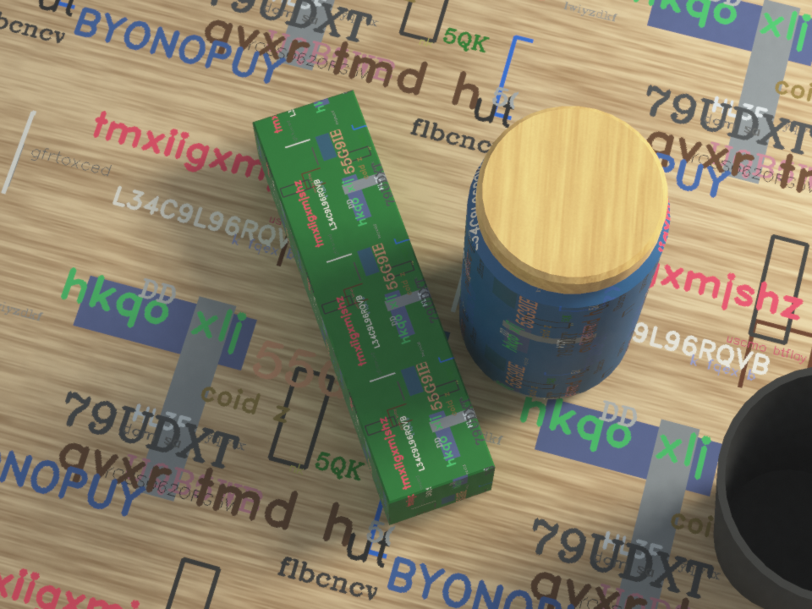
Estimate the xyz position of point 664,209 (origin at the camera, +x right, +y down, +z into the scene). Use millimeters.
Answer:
(94, -35, 719)

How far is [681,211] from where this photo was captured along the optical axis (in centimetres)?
87.9

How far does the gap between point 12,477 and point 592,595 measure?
0.25 m

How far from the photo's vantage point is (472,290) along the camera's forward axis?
30.64 inches

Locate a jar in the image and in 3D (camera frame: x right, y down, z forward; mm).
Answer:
(560, 249), at (56, -20, 713)

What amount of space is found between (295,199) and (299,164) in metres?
0.02

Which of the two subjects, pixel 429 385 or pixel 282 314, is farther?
pixel 282 314

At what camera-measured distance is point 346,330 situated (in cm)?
81.7

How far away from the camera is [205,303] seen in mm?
865

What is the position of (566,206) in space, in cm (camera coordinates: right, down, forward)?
(5.8, -3.5, 71.8)

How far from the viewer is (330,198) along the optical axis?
0.84m

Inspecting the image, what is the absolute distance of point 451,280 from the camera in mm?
869

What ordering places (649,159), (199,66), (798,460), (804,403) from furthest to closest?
(199,66), (798,460), (804,403), (649,159)

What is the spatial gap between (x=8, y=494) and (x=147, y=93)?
192 millimetres

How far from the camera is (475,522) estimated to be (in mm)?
835

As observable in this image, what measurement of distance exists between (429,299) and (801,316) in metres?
0.17

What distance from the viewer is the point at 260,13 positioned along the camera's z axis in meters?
0.91
